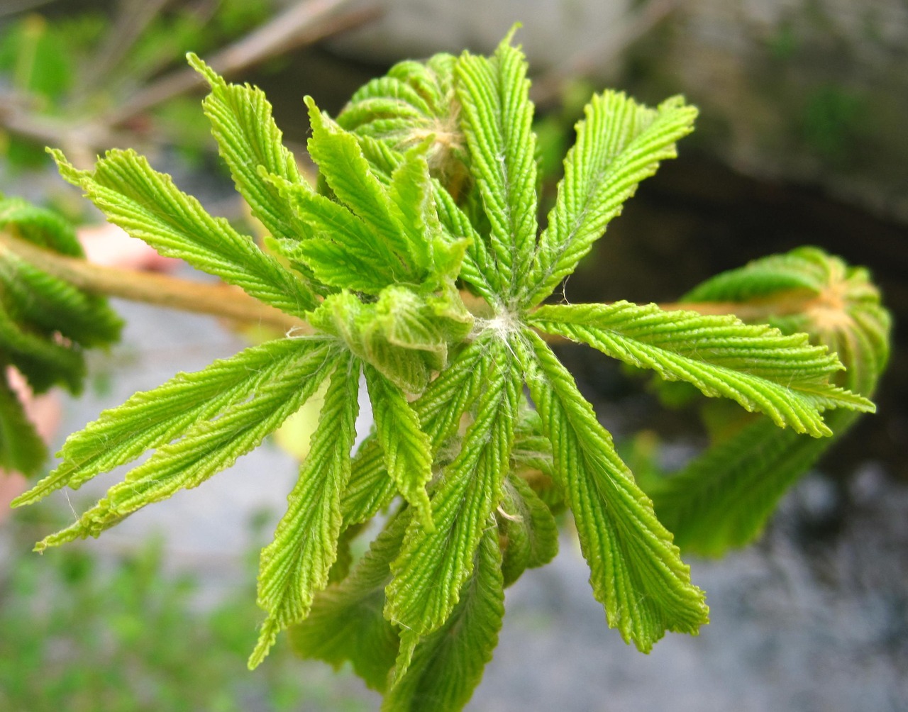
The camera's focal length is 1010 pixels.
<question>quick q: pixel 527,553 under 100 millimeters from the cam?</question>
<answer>No.</answer>
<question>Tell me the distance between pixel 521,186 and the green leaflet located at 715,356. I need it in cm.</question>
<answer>4.8 centimeters.</answer>
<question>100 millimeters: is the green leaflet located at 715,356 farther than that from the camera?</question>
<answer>Yes.</answer>
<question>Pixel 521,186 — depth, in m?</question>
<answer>0.190 meters.</answer>
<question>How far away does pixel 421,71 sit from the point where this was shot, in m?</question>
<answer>0.215 meters.</answer>
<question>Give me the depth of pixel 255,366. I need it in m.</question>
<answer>0.180 meters.</answer>
